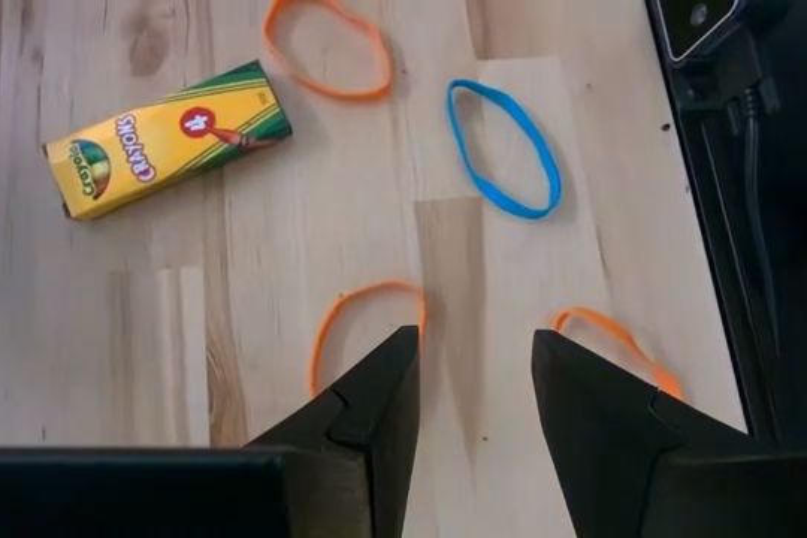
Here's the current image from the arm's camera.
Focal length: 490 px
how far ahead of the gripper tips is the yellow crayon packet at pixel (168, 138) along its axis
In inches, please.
The along-axis distance from the fingertips to the yellow crayon packet at pixel (168, 138) works out to 4.6 inches.

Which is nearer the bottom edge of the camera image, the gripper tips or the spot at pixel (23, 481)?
The spot at pixel (23, 481) is nearer the bottom of the camera image than the gripper tips.

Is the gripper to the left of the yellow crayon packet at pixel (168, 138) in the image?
Nope

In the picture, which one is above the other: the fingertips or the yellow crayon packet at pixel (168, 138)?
The yellow crayon packet at pixel (168, 138) appears above the fingertips in the picture.

